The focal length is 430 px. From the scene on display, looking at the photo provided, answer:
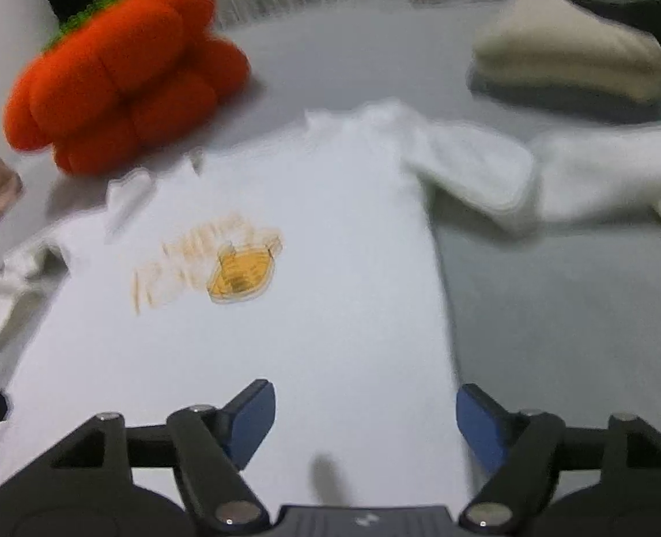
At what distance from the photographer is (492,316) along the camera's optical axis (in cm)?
20.5

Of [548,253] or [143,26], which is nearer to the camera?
[548,253]

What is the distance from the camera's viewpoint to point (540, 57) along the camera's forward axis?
300 millimetres

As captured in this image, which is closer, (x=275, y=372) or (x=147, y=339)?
(x=275, y=372)

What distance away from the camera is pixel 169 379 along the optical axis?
0.24 m

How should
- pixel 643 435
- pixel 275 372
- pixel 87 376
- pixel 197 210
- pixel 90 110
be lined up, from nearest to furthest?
pixel 643 435, pixel 275 372, pixel 87 376, pixel 197 210, pixel 90 110

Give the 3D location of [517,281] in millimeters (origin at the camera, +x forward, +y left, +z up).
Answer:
(215, -100, -6)

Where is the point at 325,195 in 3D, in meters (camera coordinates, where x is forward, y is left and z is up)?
(0.326, 0.004, 0.056)

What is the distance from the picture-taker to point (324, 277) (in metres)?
0.26

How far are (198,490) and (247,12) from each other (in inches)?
100.37

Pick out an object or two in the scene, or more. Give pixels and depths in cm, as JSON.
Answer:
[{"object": "bed", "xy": [620, 336], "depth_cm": 16.9}]

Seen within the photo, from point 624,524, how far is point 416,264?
0.20 metres

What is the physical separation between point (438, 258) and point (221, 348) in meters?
0.14

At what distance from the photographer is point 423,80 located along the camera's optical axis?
46.0cm

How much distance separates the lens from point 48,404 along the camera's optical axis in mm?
252

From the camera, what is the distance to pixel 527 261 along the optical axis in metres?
0.22

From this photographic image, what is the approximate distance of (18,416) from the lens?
0.831ft

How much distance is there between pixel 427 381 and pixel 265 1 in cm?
244.2
